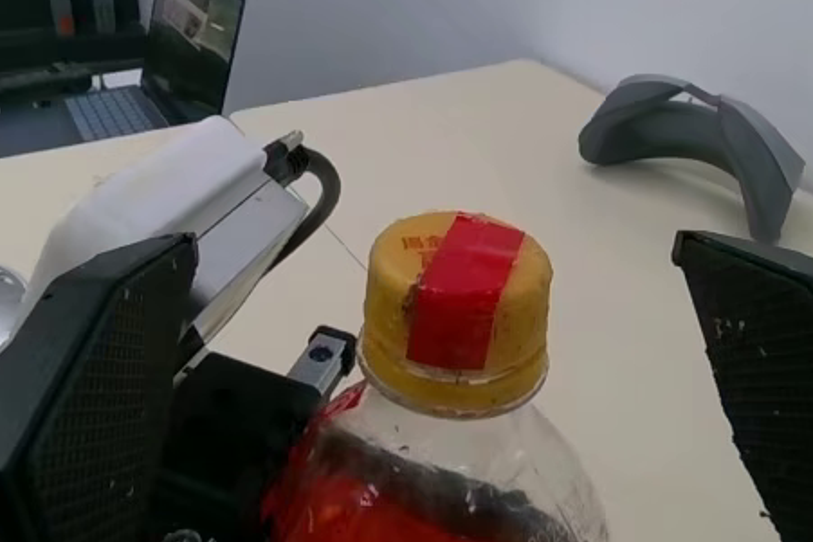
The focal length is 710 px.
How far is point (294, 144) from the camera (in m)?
0.156
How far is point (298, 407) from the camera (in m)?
0.148
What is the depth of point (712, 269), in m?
0.093
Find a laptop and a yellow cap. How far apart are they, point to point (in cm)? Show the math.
Laptop: pixel (197, 17), depth: about 88.9 cm
Yellow cap: pixel (453, 344), depth: about 9.8 cm
Gap across the image: about 32.2 cm
Depth gap = 88.9 - 9.8 = 79.1 cm
Straight-line distance = sqrt(gap across the image^2 + depth gap^2) = sqrt(32.2^2 + 79.1^2) = 85.4 cm
